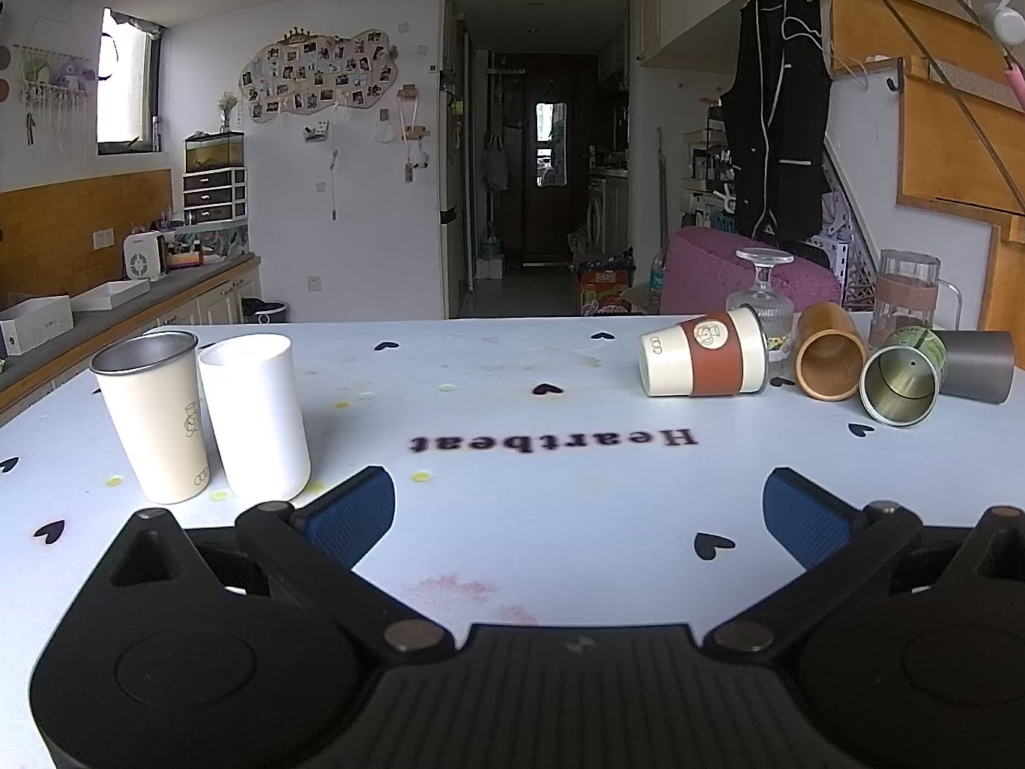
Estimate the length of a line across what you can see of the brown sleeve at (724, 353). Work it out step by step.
Real span ≈ 4.3 cm
Opposite edges: (691, 359), (742, 351)
Span in pixels = √((742 − 691)² + (359 − 351)²) = 52 px
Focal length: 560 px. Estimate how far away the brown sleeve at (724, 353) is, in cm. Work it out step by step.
Depth = focal length × real span / span in pixels = 560 × 4.3 / 52 = 46.3 cm
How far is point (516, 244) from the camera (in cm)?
454.1
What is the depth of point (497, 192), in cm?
436.5
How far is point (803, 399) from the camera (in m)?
0.470
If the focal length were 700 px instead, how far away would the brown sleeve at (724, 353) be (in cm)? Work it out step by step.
Depth = focal length × real span / span in pixels = 700 × 4.3 / 52 = 57.9 cm
